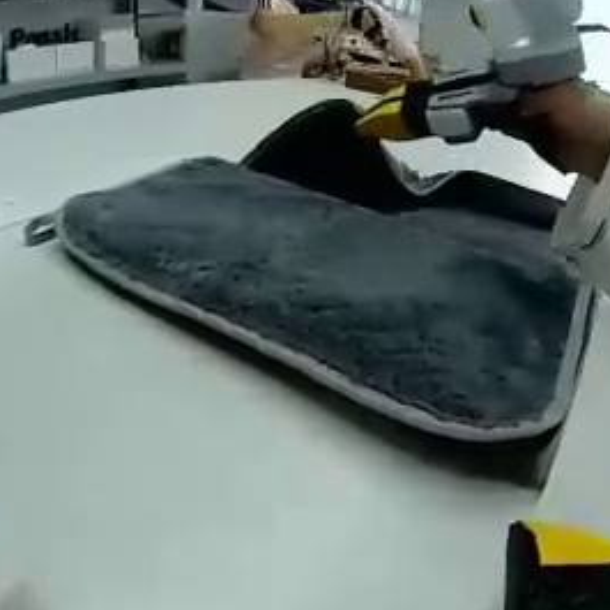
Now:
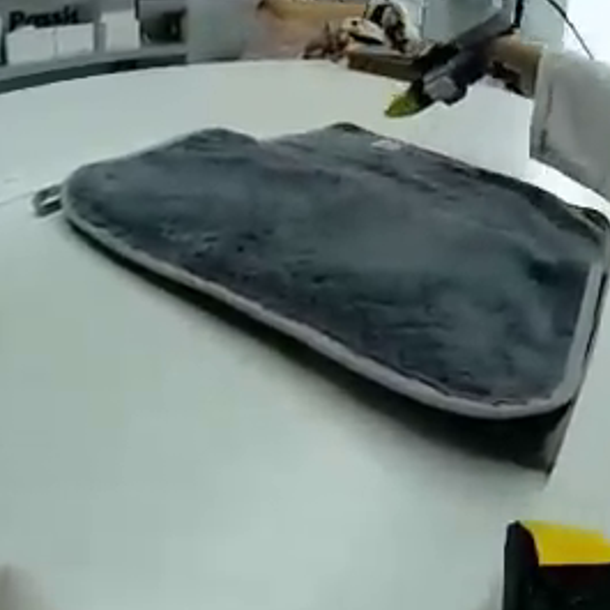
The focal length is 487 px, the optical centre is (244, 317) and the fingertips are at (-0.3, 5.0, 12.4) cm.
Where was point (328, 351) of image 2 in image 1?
[325, 380]
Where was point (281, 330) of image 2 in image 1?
[280, 359]
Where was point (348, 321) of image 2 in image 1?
[345, 349]
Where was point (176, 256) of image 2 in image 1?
[173, 287]
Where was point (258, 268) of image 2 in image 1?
[256, 298]
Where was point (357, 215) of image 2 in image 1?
[352, 241]
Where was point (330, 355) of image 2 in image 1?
[328, 384]
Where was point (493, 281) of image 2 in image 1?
[485, 306]
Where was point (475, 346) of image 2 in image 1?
[468, 369]
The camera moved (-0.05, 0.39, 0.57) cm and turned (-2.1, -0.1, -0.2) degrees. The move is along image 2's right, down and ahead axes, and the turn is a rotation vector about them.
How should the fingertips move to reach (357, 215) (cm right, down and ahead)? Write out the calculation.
Match in image 1: (352, 241)
Lens distortion: small
Corrected for the turn = (352, 241) rotated by (2.1, 0.1, 0.2) degrees = (354, 223)
Parallax in y = 223 - 215 = 8 px, too small to triangulate
Depth by eye ≈ 28.5 cm
Right of the camera ≈ 6.9 cm
Down from the camera ≈ -6.2 cm
From the fingertips = (right, down, depth) - fingertips = (6.9, -6.2, 28.5) - (-0.3, 5.0, 12.4) = (7.2, -11.2, 16.1) cm
Would the fingertips close on that exact spot? no
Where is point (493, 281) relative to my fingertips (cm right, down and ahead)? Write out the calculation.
Match in image 1: (485, 306)
Lens distortion: too large to triangulate
Depth by eye ≈ 23.3 cm
Right of the camera ≈ 13.2 cm
Down from the camera ≈ -1.9 cm
From the fingertips = (right, down, depth) - fingertips = (13.2, -1.9, 23.3) - (-0.3, 5.0, 12.4) = (13.5, -6.9, 10.9) cm
Would the fingertips close on that exact spot? no
